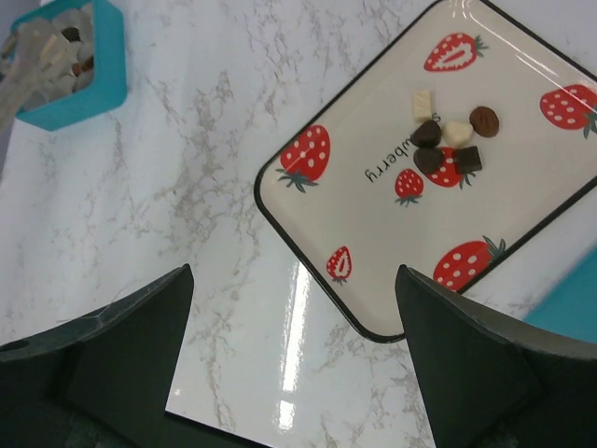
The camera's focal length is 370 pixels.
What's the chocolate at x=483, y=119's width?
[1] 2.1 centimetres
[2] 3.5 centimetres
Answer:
2
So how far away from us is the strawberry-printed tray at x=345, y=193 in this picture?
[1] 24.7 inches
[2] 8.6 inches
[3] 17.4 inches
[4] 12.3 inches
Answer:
3
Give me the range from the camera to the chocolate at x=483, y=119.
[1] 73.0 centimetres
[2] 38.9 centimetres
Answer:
2
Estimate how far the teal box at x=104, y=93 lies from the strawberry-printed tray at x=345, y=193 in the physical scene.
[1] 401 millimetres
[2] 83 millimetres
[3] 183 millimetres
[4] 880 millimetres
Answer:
1
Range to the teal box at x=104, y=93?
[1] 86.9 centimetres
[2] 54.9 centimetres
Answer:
2
